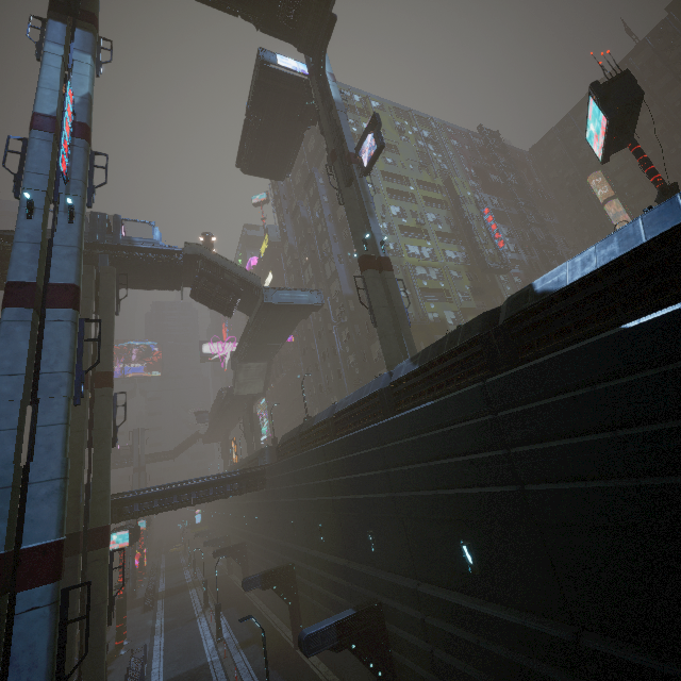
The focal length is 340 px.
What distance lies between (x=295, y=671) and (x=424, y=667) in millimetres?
12521

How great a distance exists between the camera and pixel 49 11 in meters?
18.3

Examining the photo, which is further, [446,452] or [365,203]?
[365,203]

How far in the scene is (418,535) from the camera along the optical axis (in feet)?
41.3

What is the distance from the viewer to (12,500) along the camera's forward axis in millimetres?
10359

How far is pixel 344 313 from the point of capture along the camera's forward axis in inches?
1481

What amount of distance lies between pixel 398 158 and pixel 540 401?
4845cm

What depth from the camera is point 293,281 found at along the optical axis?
5184 cm

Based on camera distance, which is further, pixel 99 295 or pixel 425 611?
pixel 99 295

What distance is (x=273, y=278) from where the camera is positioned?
6306 cm

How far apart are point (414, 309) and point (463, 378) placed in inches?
1057

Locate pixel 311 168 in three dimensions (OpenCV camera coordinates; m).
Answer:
(-4.17, -24.48, 48.50)

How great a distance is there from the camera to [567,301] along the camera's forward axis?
316 inches

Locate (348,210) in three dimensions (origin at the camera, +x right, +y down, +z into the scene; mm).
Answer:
(522, -8524, 22266)

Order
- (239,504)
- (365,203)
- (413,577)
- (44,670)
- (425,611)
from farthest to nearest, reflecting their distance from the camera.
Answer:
(239,504)
(365,203)
(413,577)
(425,611)
(44,670)

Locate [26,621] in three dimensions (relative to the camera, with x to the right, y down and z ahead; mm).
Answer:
(-8686, 7775, 9406)

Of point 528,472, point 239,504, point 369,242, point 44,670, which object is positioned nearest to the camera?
point 528,472

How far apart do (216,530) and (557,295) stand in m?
70.5

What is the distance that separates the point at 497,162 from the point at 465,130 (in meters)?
10.5

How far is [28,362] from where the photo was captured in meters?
11.9

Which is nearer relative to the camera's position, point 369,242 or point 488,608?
point 488,608

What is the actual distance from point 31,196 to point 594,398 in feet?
67.7

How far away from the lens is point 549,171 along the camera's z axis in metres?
66.1
